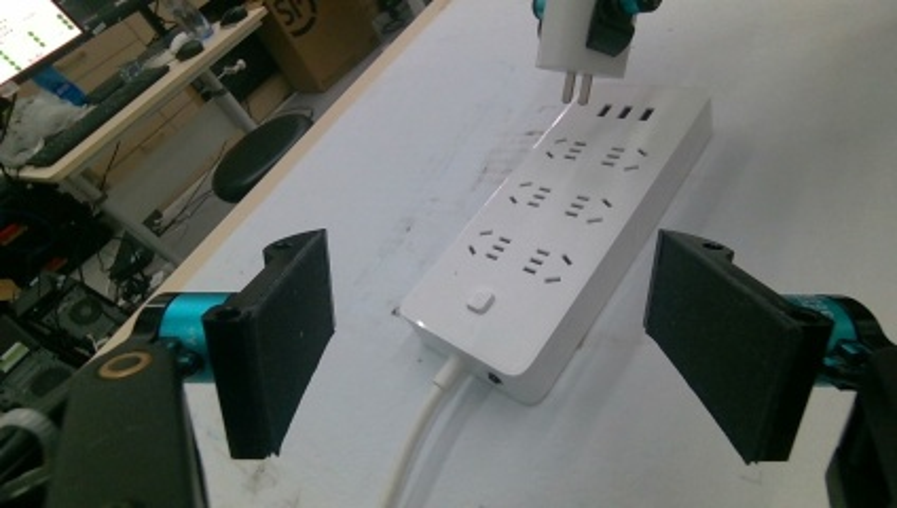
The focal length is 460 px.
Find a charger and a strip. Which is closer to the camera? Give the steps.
Charger: at (572, 34), depth ≈ 22.5 cm
Strip: at (561, 225), depth ≈ 24.8 cm
Comparison: 22.5 < 24.8
Closer to the camera: charger
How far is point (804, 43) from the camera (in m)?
0.312
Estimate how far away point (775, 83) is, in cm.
29.8
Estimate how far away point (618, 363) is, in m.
0.218
